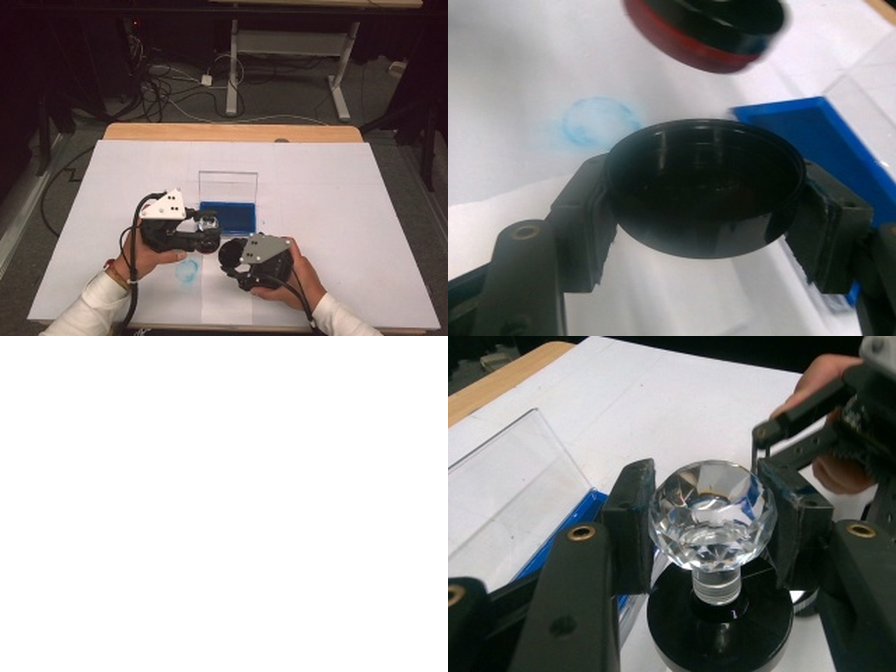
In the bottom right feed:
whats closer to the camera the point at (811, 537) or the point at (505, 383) the point at (811, 537)
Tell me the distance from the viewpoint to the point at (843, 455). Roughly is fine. 0.16 m
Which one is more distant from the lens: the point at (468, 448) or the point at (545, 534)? the point at (468, 448)
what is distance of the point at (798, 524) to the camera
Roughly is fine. 0.08 m
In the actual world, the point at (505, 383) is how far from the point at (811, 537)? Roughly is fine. 0.53 m
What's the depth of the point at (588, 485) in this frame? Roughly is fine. 0.31 m
